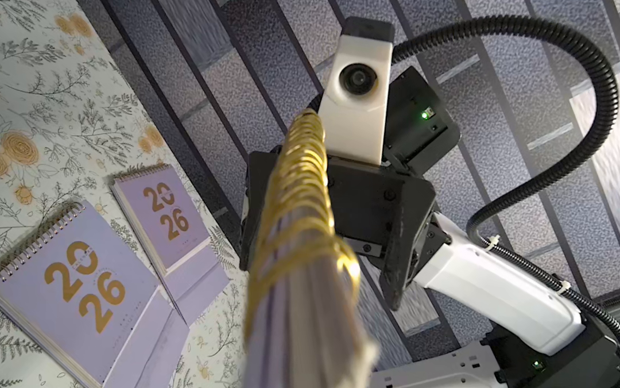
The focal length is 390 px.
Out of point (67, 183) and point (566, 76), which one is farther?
point (566, 76)

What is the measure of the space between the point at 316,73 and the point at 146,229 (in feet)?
1.260

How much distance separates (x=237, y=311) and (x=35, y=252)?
14.04 inches

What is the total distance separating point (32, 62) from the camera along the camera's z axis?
47.7 centimetres

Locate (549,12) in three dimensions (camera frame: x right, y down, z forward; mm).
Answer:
(369, -262, 632)

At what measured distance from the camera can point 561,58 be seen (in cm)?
65.0

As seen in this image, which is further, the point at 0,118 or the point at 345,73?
the point at 0,118

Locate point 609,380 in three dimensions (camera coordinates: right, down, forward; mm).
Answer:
(297, 175, 405)

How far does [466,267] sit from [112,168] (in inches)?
18.22

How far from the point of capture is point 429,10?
0.649 m

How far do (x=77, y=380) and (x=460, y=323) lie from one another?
0.715 metres

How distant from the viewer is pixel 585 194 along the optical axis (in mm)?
712

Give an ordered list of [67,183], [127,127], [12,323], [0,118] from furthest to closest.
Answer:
[127,127] > [67,183] > [0,118] > [12,323]

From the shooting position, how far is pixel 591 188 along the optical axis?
27.88 inches

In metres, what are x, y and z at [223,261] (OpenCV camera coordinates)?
(-0.158, 0.114, 0.689)

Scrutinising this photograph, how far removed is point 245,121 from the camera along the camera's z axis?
0.735 metres

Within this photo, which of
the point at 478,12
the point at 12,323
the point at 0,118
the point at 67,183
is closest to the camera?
the point at 12,323

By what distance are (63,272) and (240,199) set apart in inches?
16.81

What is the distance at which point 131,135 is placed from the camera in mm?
607

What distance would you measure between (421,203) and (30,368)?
35.2 centimetres

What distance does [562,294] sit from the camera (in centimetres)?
40.4

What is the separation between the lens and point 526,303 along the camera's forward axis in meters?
0.381

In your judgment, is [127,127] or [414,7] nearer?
[127,127]
